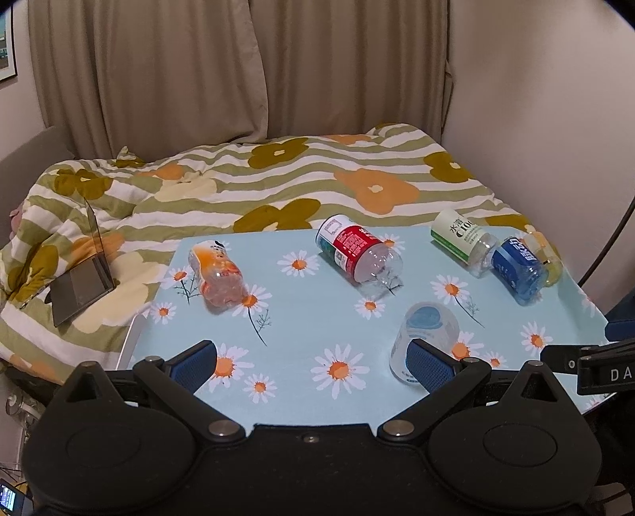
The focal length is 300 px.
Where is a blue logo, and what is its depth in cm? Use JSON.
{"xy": [424, 317], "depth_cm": 28.2}
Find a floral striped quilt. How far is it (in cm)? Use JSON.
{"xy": [278, 179], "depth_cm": 99.9}
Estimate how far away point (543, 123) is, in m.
0.691
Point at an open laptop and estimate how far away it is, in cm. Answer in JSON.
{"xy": [85, 274], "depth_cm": 69.6}
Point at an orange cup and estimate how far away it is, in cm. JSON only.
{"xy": [216, 274], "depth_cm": 34.8}
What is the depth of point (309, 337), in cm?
34.6
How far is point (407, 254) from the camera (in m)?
0.446
